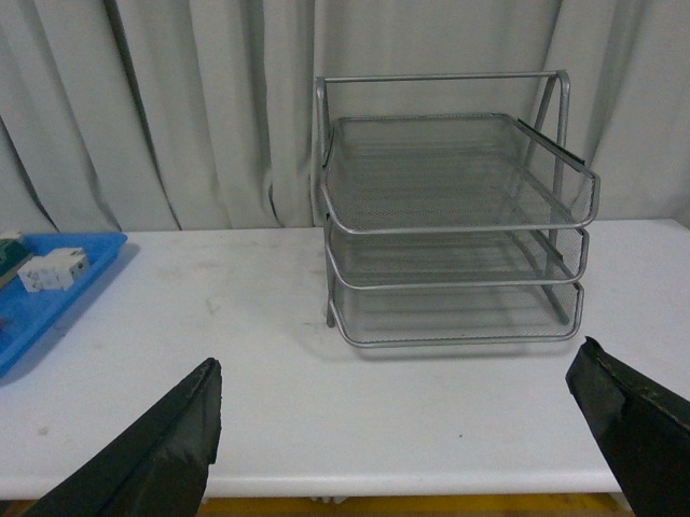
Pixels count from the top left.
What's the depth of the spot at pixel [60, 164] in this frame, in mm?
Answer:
673 mm
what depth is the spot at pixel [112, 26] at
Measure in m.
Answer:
0.577 m
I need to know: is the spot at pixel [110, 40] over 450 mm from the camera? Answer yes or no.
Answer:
yes
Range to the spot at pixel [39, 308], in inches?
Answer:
22.7 in
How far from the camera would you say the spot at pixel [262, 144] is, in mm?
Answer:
670 mm
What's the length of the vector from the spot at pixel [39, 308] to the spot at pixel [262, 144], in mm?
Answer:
389 mm
